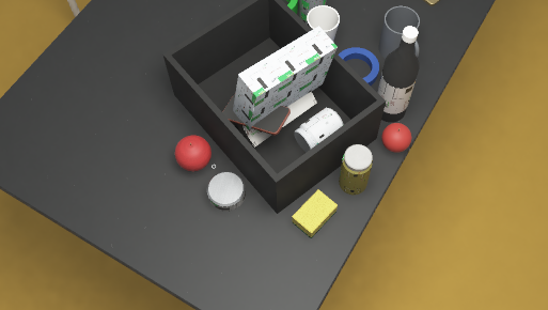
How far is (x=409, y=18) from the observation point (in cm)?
162.3

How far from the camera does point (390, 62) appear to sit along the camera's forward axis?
1.417m

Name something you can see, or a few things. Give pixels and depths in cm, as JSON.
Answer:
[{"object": "sponge", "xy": [314, 214], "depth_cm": 144.5}, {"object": "jar", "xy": [317, 128], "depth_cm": 150.1}, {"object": "mug", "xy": [397, 24], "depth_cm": 165.7}]

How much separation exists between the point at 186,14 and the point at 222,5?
98 mm

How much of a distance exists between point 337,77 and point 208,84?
328 mm

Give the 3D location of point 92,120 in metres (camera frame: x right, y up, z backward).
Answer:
(-0.433, 0.083, -1.603)

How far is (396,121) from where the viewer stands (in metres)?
1.587

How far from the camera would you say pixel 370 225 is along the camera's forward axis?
94.41 inches

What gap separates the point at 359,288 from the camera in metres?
2.296

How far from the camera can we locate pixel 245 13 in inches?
60.96

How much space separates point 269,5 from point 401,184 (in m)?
1.107

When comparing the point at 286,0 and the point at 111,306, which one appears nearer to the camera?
the point at 286,0

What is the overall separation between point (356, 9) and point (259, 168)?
0.600 meters

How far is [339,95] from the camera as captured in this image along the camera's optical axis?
1.563m

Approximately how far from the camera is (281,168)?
1.534m

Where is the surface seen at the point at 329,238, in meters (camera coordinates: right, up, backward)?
(0.121, -0.183, -1.459)
